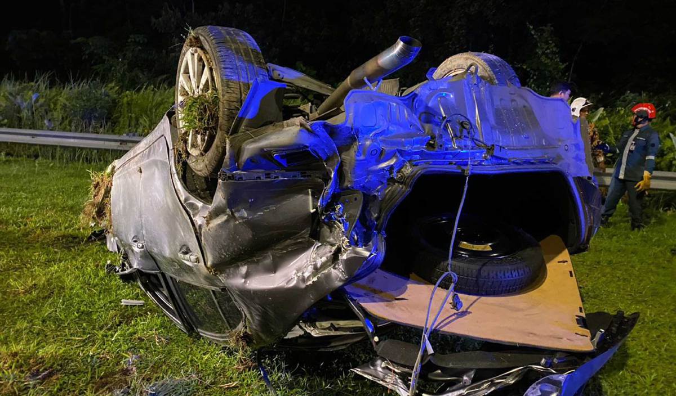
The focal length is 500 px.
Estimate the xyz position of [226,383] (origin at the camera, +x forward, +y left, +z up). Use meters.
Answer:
(2.87, 0.64, -1.07)

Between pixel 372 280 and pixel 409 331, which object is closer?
pixel 372 280

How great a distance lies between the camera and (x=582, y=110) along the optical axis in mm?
6016

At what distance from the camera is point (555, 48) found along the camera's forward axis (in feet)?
35.6

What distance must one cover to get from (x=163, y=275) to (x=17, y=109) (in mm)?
8577

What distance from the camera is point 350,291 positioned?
2393 millimetres

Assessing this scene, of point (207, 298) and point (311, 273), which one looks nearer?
point (311, 273)

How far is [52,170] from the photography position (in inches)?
318

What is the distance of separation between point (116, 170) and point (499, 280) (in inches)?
109

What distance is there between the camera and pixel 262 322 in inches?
91.7

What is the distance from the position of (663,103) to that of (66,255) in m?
10.0

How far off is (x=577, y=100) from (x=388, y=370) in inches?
200

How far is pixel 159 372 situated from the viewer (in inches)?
116

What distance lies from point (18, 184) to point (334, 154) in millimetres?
6373

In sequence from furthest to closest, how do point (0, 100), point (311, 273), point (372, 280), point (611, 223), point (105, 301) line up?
point (0, 100), point (611, 223), point (105, 301), point (372, 280), point (311, 273)

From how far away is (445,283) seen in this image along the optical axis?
8.79ft

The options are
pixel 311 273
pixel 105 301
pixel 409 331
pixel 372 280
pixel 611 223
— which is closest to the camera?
pixel 311 273

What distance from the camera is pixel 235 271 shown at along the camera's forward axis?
2344 millimetres

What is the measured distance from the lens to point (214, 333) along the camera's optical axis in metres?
2.89

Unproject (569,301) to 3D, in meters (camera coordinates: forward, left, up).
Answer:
(2.63, -1.22, -0.54)

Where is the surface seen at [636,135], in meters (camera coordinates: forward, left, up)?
(6.14, -3.67, 0.76)

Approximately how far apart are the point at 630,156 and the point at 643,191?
46 cm
